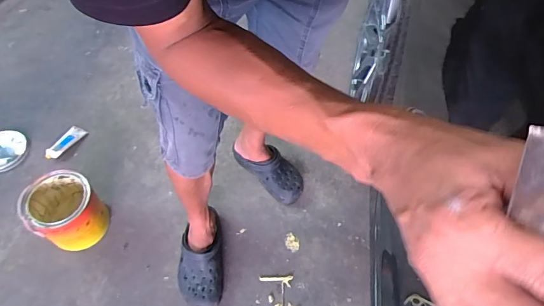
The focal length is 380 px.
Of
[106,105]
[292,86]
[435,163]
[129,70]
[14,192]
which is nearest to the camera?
[435,163]

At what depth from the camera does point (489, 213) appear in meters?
0.18

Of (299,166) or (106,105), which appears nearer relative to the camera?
(299,166)

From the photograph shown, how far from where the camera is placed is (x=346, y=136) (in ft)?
0.86

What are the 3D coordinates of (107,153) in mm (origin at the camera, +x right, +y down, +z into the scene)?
(-523, 1, 1203)

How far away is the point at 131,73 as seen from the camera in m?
1.49

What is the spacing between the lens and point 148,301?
3.107 feet

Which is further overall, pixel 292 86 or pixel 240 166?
pixel 240 166

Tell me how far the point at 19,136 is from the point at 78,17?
753mm

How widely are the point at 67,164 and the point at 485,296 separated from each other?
122.8cm

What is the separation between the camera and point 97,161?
1.18 metres

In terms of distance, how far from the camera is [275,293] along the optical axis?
38.29 inches

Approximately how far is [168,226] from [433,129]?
0.96 meters

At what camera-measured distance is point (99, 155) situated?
1194 mm

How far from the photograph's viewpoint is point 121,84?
57.27 inches

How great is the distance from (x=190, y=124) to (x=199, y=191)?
0.798 feet

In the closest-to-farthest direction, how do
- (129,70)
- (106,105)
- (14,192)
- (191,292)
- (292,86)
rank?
(292,86) < (191,292) < (14,192) < (106,105) < (129,70)

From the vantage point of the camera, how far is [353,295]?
98.3cm

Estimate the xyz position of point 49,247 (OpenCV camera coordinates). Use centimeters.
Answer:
(-60.1, 25.5, 102.4)

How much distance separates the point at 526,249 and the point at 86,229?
3.254 feet

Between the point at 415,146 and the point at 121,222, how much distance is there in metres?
1.00

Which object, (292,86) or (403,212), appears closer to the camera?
(403,212)

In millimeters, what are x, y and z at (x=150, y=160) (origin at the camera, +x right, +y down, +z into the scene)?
(-380, 23, 1190)
